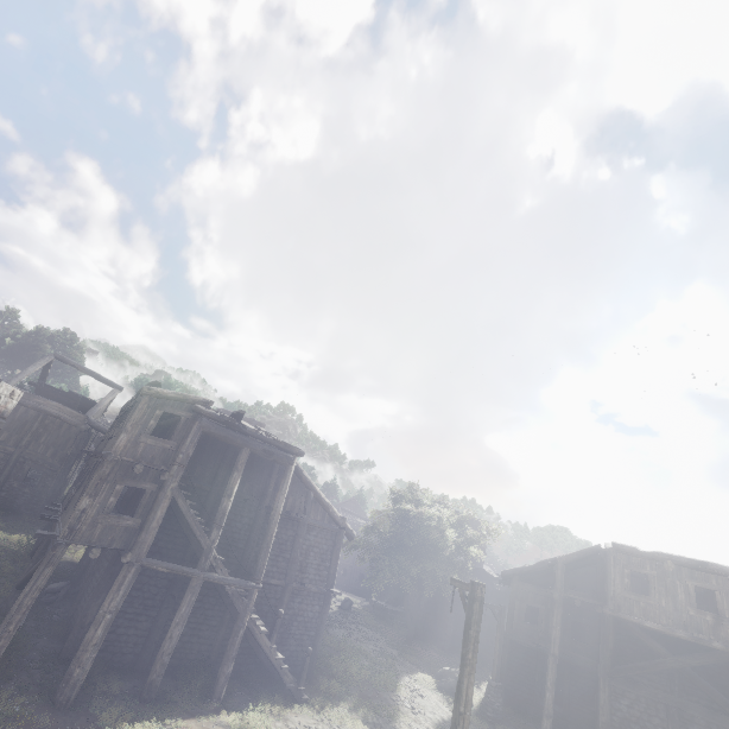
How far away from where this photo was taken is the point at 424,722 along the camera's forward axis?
1685 cm

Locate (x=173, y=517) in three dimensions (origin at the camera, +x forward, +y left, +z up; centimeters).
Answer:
(1592, 800, -644)

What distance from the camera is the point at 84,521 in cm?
1250

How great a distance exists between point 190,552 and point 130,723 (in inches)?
212

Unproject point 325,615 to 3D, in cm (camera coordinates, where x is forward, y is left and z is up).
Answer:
(1887, 192, -1246)

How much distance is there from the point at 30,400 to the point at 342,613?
26011 millimetres

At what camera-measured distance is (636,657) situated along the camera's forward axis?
18351mm

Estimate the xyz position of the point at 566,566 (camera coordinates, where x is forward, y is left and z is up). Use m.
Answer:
(24.58, -12.96, -13.05)

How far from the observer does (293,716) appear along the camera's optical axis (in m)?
14.4

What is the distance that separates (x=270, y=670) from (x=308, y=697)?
7.21 ft

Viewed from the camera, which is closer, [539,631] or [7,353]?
[539,631]

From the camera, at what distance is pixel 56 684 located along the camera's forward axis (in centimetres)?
1191

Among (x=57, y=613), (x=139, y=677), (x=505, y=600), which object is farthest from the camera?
(x=505, y=600)

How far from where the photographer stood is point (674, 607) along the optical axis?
56.2 ft

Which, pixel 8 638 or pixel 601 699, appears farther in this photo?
pixel 601 699

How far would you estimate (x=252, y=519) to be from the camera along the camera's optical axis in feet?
58.5

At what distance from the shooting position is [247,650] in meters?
16.5

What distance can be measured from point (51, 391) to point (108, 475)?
73.5 feet

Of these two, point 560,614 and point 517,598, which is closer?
point 560,614

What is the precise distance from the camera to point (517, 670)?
77.2 ft

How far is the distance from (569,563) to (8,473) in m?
33.2

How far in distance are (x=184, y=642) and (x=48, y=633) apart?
480cm

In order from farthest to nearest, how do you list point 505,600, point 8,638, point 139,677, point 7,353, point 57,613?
point 7,353 > point 505,600 > point 57,613 > point 139,677 > point 8,638
